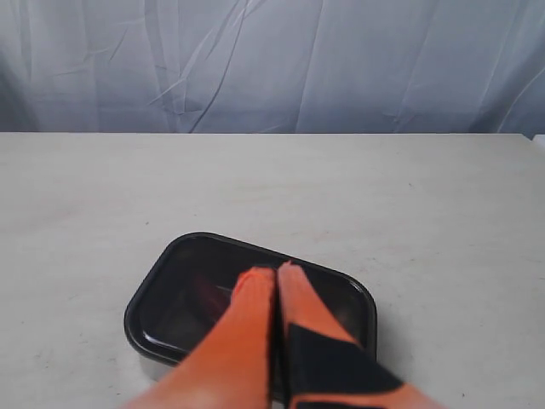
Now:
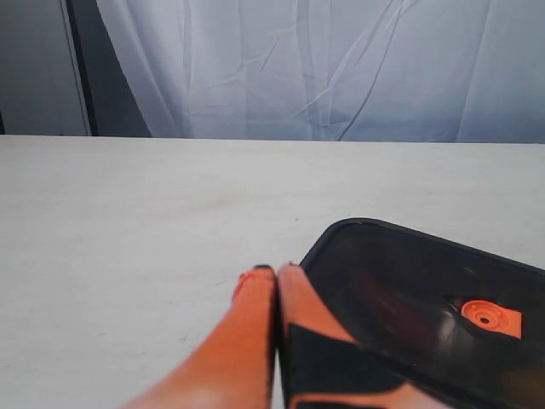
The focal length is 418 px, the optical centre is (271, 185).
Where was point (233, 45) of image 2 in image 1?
[78, 34]
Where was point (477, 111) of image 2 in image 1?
[313, 101]
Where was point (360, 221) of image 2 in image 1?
[194, 236]
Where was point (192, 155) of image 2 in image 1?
[38, 154]
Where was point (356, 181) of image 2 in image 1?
[205, 178]
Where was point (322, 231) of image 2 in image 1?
[170, 233]
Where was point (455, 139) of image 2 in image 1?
[294, 128]
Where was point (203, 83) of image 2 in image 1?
[47, 71]
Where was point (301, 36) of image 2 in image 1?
[149, 29]
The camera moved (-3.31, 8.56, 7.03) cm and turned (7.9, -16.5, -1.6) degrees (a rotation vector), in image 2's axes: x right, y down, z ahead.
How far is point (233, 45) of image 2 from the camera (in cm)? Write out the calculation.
In image 1: (78, 34)
Lens distortion: small
Corrected for the turn = (78, 34) rotated by (-7.9, 16.5, 1.6) degrees = (218, 103)
Disparity in y = 103 - 45 = 58 px
Pixels from centre = 103 - 185 = -82 px
Depth = (focal length · move down - pixels from centre · move ahead) / disparity = (418 · 8.56 - (-82) · 7.03) / 58 = (3578.08 - (-576.46)) / 58 = 4154.54 / 58 = 71.6 cm
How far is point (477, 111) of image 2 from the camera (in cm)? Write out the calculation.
In image 1: (313, 101)
Lens distortion: small
Corrected for the turn = (313, 101) rotated by (-7.9, 16.5, 1.6) degrees = (442, 159)
Disparity in y = 159 - 111 = 48 px
Pixels from centre = 159 - 185 = -26 px
Depth = (focal length · move down - pixels from centre · move ahead) / disparity = (418 · 8.56 - (-26) · 7.03) / 48 = (3578.08 - (-182.78)) / 48 = 3760.86 / 48 = 78.4 cm
